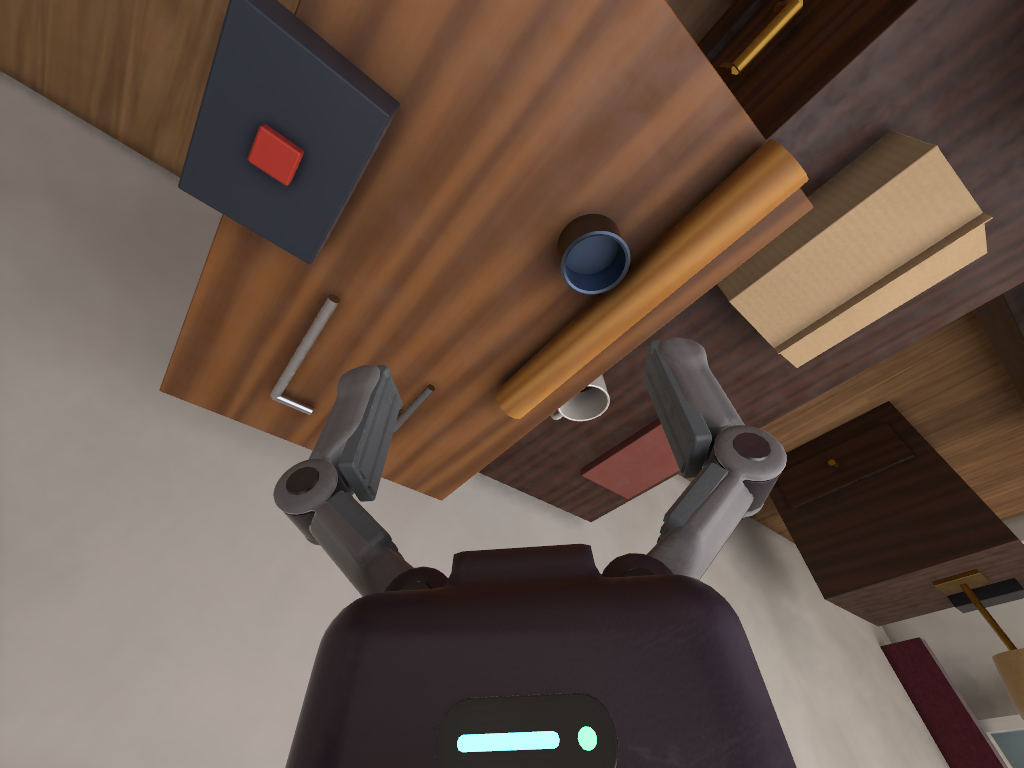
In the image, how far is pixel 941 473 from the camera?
146.4 centimetres

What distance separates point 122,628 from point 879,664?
3.19 metres

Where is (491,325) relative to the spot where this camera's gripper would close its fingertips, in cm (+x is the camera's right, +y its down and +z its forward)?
(-2.4, -5.9, 33.3)

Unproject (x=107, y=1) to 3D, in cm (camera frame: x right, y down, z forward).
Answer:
(-80.4, -76.0, 84.6)

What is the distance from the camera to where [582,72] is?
305 millimetres

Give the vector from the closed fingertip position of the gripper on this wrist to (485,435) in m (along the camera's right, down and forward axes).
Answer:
(-0.038, 0.073, 0.456)

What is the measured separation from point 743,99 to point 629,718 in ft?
2.88

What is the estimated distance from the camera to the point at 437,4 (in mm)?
279

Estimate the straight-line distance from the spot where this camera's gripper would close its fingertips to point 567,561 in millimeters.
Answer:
65

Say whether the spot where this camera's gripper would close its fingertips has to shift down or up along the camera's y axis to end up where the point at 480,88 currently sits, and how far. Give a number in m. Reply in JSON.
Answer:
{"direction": "up", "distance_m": 0.212}

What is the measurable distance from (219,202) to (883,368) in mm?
2020

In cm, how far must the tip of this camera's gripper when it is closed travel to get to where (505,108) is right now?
28.4

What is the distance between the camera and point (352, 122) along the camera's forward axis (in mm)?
287

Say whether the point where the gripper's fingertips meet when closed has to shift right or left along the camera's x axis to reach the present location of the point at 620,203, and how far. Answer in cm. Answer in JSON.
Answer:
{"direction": "right", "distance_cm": 9.2}

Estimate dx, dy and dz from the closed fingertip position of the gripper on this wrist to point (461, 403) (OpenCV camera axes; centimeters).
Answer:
(-6.5, 2.8, 41.3)

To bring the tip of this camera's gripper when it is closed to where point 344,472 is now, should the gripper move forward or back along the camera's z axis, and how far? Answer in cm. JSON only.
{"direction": "back", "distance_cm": 2.6}

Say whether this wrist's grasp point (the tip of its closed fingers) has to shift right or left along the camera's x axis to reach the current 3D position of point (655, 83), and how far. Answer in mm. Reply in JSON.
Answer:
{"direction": "right", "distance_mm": 103}

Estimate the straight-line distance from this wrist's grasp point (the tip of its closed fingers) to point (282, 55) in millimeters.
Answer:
283

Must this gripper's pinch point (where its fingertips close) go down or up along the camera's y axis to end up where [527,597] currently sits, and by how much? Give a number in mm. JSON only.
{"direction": "down", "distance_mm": 32}

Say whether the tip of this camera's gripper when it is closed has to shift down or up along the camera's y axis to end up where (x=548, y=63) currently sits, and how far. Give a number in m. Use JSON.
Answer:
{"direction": "up", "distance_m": 0.223}
